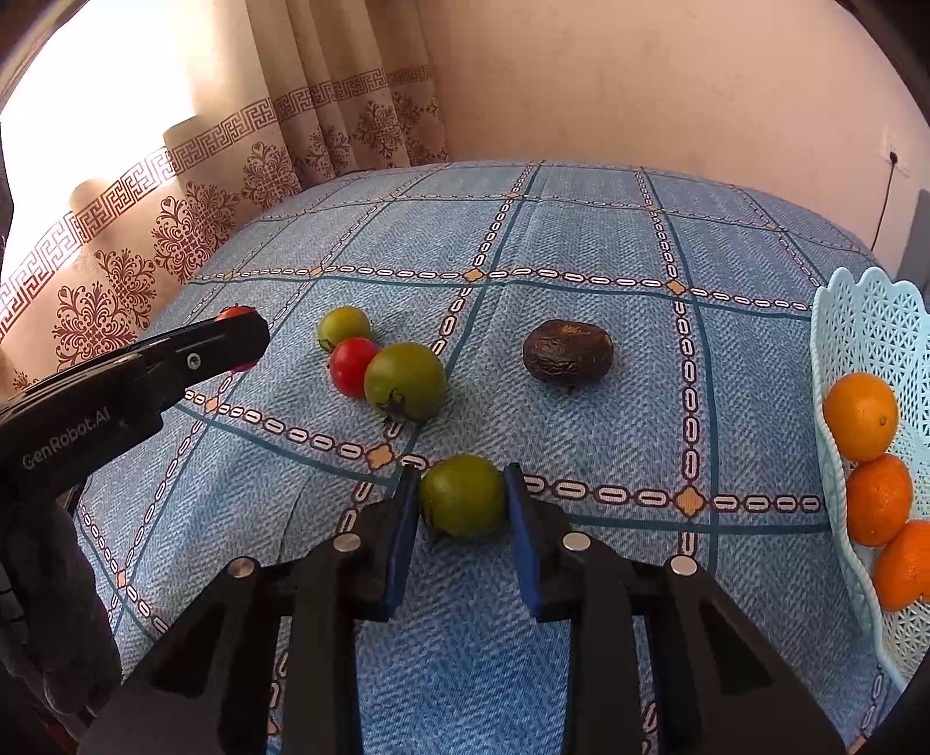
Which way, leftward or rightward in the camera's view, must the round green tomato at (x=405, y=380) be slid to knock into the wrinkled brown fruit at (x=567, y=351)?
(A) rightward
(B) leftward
(A)
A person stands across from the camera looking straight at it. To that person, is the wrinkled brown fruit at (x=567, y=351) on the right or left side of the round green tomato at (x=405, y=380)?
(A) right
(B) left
(B)
